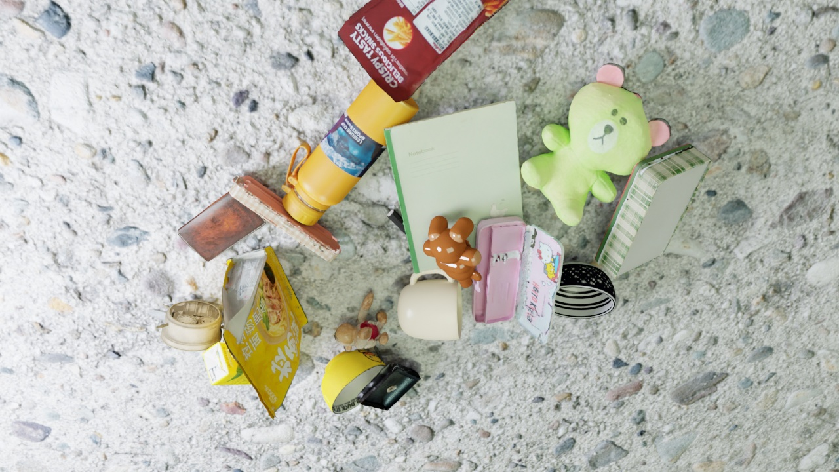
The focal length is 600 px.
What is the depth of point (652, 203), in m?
0.857
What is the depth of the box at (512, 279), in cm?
93.4
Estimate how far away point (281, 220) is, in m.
0.868
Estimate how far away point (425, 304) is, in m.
0.916
